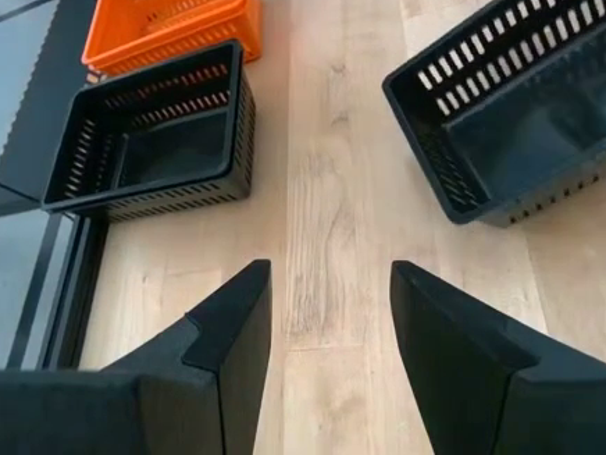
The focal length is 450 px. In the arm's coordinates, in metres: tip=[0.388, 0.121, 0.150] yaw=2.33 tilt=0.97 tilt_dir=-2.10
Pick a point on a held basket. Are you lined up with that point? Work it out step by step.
Held basket: at (563, 93)
Spot straight below the gripper: (425, 396)
Error right in the picture ≈ 0.112 m
Error up in the picture ≈ 0.164 m
Picture right, in the arm's axes = (cos(yaw), sin(yaw)) = (cos(2.33), sin(2.33)) = (-0.688, 0.725)
Picture up, in the arm's axes = (-sin(yaw), cos(yaw)) = (-0.725, -0.688)
Move = error right * picture right + error up * picture up = 0.112 * (-0.688, 0.725) + 0.164 * (-0.725, -0.688) = (-0.196, -0.032) m
Goal = tip + move = (0.388, 0.121) + (-0.196, -0.032) = (0.192, 0.089) m
Distance to move = sqrt((-0.196)^2 + (-0.032)^2) = 0.199 m
Lined up (within 0.02 m)? 0.199 >= 0.02, so no
